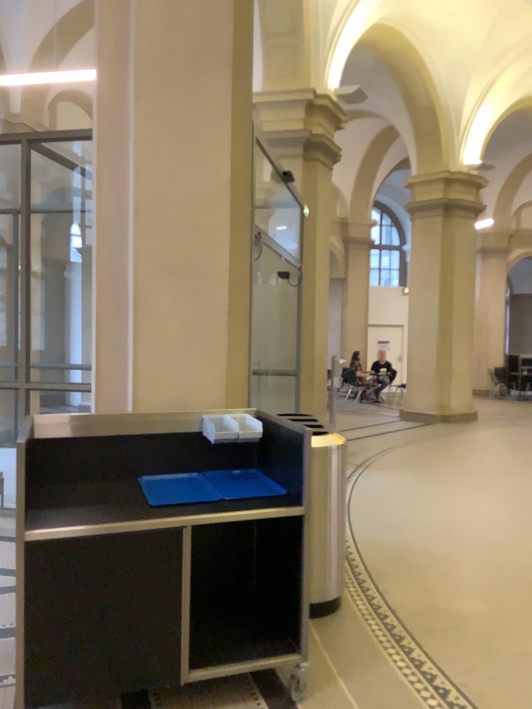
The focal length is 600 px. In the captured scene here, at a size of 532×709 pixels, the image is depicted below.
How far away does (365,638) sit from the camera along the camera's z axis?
3152 millimetres

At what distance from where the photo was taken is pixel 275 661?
2.66 m

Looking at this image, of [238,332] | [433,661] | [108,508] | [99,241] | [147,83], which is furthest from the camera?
[238,332]

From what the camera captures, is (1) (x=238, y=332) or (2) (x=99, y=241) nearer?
(2) (x=99, y=241)

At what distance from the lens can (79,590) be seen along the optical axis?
2.34m

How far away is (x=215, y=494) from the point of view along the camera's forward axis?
2.79 metres

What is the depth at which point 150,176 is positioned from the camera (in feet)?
10.5

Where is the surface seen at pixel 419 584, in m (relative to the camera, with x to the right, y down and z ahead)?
(0.98, 1.47, 3.83)

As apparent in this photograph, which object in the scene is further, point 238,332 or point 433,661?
point 238,332

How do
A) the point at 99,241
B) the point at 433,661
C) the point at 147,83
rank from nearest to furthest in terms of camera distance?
1. the point at 433,661
2. the point at 147,83
3. the point at 99,241

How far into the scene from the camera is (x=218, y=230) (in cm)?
341

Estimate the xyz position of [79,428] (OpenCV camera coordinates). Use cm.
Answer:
(-93, 37, 298)

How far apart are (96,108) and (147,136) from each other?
41cm

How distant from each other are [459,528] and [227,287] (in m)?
2.87

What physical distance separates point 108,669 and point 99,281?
197 cm

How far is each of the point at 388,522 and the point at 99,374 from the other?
283 cm

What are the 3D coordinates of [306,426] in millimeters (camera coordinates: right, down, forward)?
(245, 433, 3615)

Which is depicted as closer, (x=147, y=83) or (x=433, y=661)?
(x=433, y=661)

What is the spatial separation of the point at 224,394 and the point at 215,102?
1.67 meters

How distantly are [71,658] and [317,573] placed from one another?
4.87 feet

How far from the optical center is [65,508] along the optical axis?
2.68 m

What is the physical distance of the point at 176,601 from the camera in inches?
97.3

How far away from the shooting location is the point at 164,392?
3252mm
